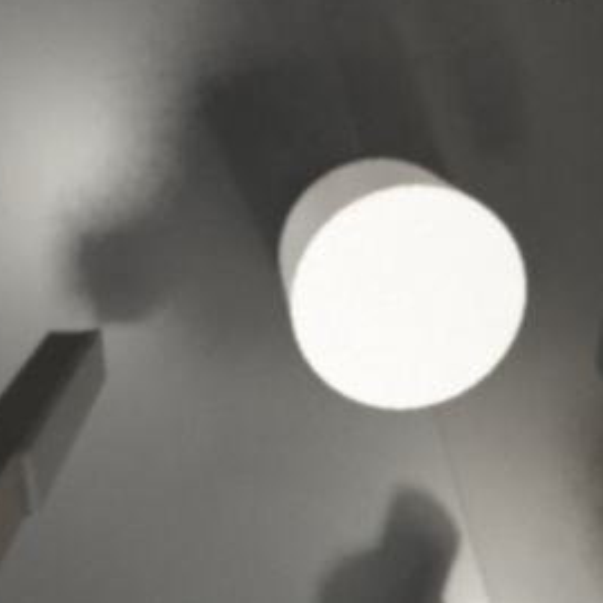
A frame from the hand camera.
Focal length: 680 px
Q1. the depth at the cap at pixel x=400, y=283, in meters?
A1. It's about 0.105 meters away.

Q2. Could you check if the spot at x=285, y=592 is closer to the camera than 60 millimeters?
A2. no

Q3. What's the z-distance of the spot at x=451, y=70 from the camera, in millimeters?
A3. Somewhere near 118 millimeters.

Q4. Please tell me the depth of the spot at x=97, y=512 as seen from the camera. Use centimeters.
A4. That's 14.3 centimeters.

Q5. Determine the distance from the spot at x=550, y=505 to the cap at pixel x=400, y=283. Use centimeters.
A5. Somewhere around 7.7 centimeters.

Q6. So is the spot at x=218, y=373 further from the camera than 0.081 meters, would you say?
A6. yes

